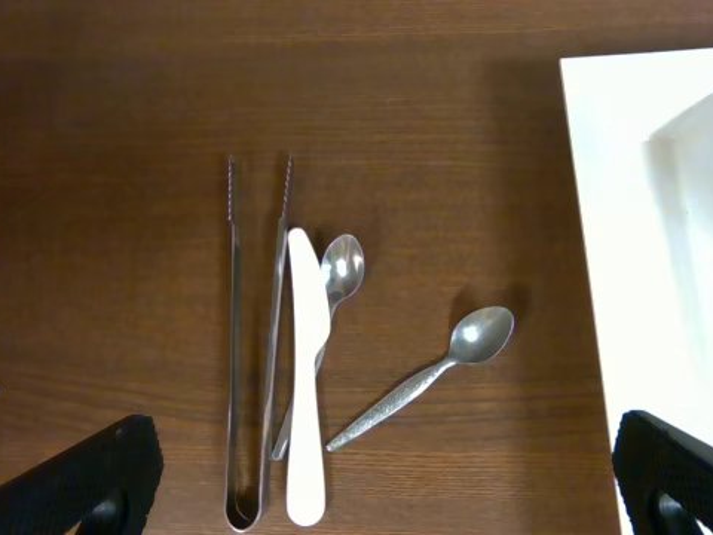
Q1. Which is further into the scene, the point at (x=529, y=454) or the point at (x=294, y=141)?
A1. the point at (x=294, y=141)

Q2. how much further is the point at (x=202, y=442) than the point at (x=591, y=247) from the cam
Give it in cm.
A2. 5.6cm

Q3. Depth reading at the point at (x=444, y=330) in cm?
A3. 29.3cm

